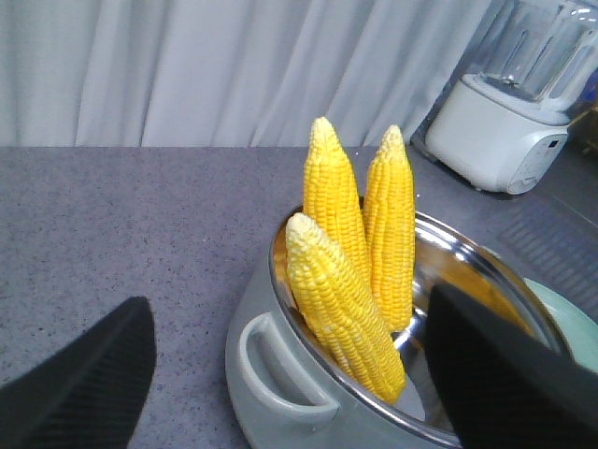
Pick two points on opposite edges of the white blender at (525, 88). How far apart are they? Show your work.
True size ≈ 21.9 cm
Edge pixels: (473, 57), (571, 116)
Size in pixels = √((571 − 473)² + (116 − 57)²) = 114 px
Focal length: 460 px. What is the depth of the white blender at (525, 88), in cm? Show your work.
Depth = focal length × true size / size in pixels = 460 × 21.9 / 114 = 88.4 cm
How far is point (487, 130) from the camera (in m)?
0.852
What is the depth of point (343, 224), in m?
0.359
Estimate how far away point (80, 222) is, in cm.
49.2
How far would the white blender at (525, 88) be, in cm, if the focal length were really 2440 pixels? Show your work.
Depth = focal length × true size / size in pixels = 2440 × 21.9 / 114 = 468.7 cm
